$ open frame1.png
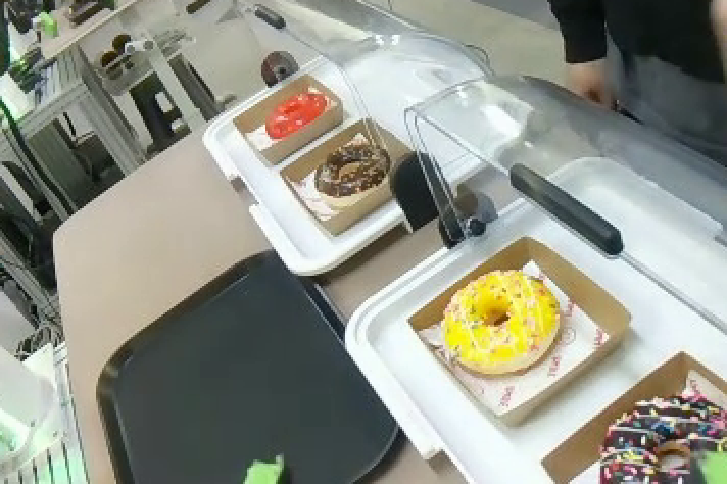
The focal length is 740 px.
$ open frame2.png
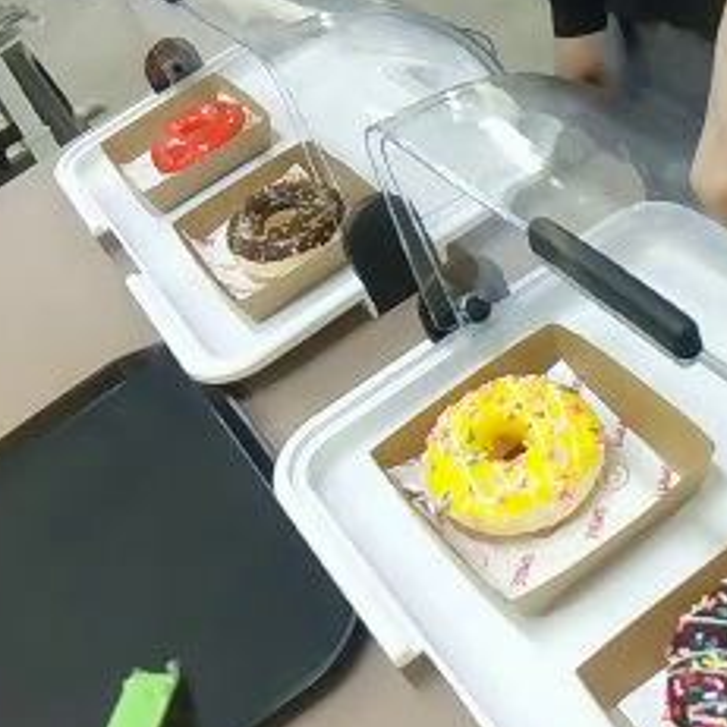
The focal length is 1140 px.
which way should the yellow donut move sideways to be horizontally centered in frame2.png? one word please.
Left
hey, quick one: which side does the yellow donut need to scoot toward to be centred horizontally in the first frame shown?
Left
